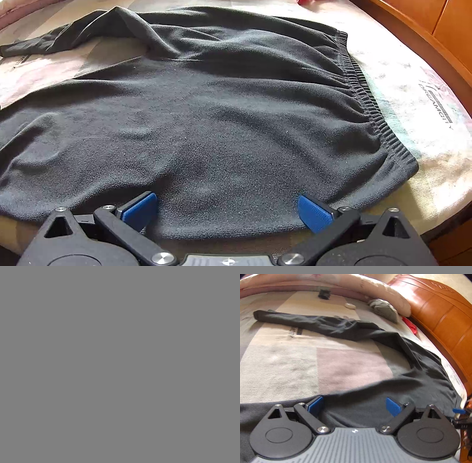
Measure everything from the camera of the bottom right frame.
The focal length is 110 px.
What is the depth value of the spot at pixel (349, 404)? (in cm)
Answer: Estimated at 15.8 centimetres.
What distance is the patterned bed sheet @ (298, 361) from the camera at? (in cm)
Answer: 18.4 centimetres.
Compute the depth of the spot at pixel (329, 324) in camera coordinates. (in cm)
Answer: I'd estimate 27.7 centimetres.
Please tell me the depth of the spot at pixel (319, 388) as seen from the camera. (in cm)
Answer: Its depth is about 16.6 centimetres.
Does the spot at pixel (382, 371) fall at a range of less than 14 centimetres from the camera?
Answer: No
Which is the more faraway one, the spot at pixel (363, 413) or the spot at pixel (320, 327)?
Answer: the spot at pixel (320, 327)
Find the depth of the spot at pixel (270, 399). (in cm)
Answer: It's 12.2 centimetres away.
